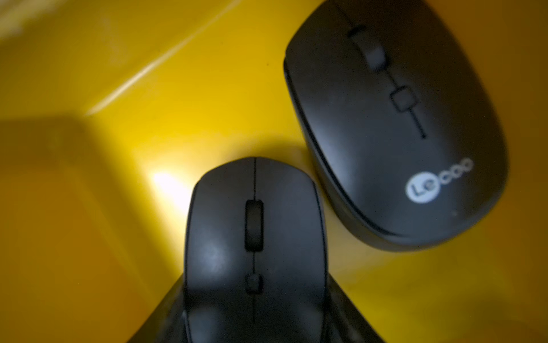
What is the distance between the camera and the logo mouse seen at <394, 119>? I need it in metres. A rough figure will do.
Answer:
In this image, the depth of the logo mouse seen at <394, 119> is roughly 0.07 m.
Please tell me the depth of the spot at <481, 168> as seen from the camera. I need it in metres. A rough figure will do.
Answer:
The distance between the camera and the spot at <481, 168> comes out to 0.06 m.
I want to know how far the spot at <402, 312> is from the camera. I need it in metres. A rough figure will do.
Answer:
Judging by eye, the spot at <402, 312> is 0.11 m from the camera.
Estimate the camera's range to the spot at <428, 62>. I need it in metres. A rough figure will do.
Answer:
The distance between the lens and the spot at <428, 62> is 0.07 m.
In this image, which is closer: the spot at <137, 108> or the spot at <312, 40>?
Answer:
Checking the spot at <137, 108> against the spot at <312, 40>, the one with less depth is the spot at <312, 40>.
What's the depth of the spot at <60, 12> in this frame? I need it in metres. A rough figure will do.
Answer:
The distance between the camera and the spot at <60, 12> comes out to 0.07 m.
